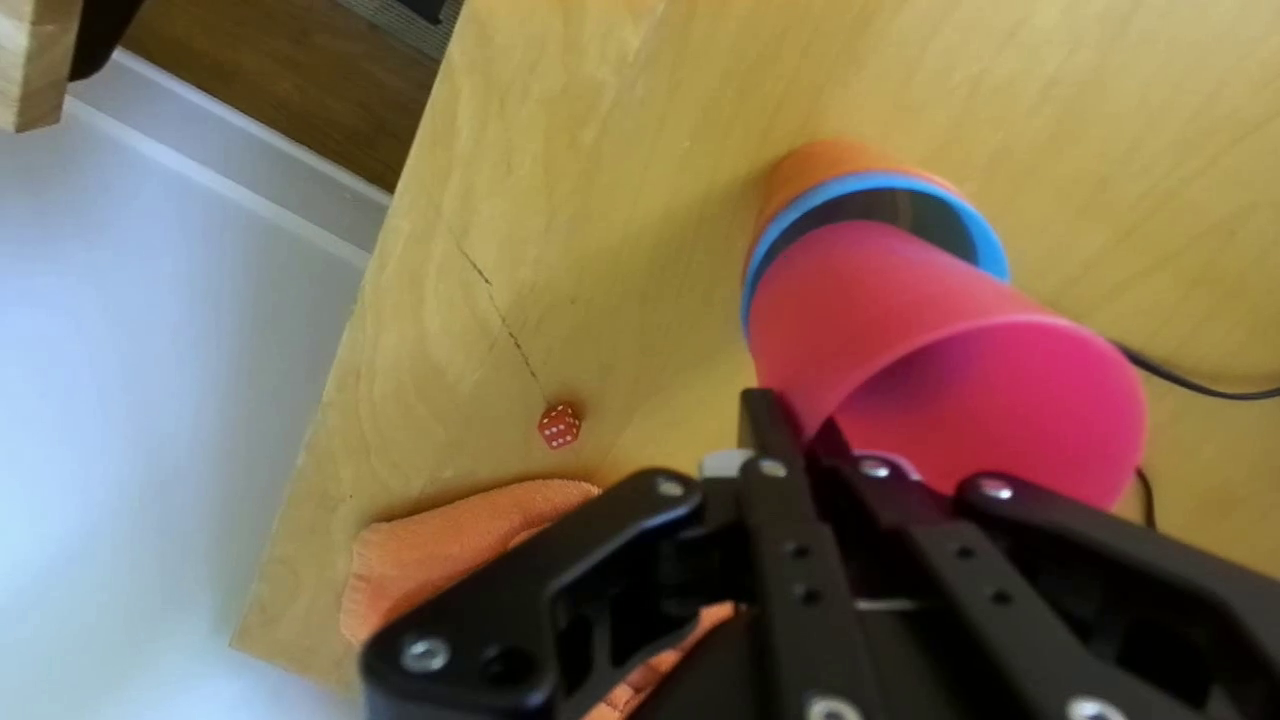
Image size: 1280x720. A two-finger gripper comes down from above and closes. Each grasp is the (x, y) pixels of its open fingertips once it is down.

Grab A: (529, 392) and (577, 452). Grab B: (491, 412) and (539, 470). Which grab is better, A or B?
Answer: A

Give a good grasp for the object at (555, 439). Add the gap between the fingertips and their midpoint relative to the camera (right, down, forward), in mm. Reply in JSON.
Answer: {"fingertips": [[522, 406], [601, 431]], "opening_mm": 41, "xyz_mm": [-41, 28, 366]}

